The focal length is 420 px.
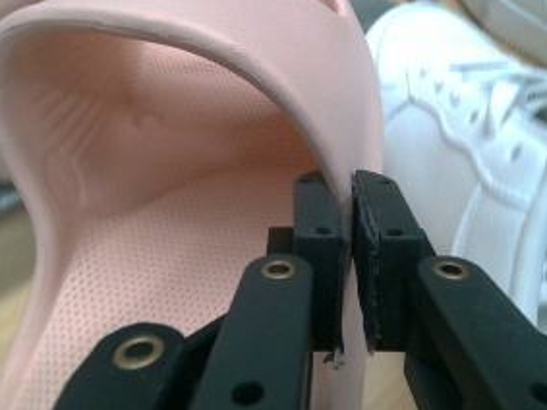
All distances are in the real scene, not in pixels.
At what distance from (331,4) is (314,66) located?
0.240 ft

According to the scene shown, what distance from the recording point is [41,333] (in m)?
0.148

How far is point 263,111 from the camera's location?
18.1cm

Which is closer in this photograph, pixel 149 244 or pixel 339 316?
pixel 339 316

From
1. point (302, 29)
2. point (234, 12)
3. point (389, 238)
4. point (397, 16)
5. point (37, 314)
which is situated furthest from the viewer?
point (397, 16)

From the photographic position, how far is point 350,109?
0.435ft

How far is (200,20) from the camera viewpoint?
0.095 meters

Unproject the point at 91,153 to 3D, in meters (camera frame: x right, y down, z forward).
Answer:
(-0.069, -0.020, 0.168)

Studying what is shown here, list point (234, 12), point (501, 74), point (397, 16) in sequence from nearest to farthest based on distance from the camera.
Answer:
point (234, 12)
point (501, 74)
point (397, 16)

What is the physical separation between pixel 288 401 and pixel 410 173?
0.141 meters

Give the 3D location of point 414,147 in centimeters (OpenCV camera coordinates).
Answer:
(6.1, -2.4, 17.5)

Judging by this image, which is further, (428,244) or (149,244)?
(149,244)

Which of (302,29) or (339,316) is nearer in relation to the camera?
(339,316)

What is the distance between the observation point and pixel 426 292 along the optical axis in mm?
69

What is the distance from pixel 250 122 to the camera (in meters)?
0.181

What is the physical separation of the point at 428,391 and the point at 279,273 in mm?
34

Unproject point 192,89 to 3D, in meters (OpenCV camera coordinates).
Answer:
(-0.033, -0.048, 0.179)

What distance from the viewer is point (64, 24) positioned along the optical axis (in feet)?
0.329

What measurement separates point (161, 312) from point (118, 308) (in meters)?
0.015

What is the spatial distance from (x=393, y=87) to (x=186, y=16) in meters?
0.134

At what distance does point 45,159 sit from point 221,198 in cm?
6.3

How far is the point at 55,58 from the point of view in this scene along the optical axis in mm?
132

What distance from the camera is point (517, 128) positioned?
0.131 m
